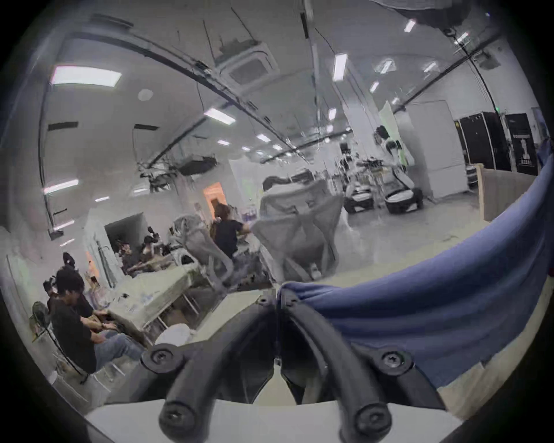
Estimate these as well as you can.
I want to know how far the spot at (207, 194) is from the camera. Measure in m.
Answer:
I'd say 6.870m.
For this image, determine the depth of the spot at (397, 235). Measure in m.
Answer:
It's 1.812m away.
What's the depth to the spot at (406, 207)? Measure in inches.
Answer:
The camera is 86.0in from the spot at (406, 207).
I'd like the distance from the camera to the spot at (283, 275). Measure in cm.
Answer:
Close to 103.6cm.
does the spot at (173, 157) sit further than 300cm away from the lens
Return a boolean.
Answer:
True
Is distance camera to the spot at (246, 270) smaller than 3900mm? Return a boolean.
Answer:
True
